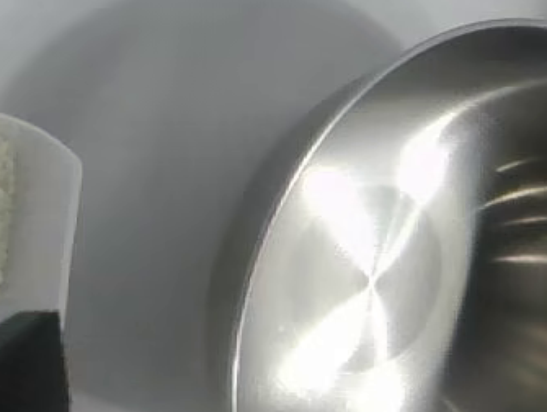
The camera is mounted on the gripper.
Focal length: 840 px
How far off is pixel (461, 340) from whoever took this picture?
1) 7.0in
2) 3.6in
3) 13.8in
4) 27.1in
3)
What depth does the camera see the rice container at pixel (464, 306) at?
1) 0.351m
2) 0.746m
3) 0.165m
1)
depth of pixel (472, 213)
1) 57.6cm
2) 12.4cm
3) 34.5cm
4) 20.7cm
3)
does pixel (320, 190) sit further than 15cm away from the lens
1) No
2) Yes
2)
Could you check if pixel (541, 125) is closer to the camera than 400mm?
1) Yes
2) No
1)
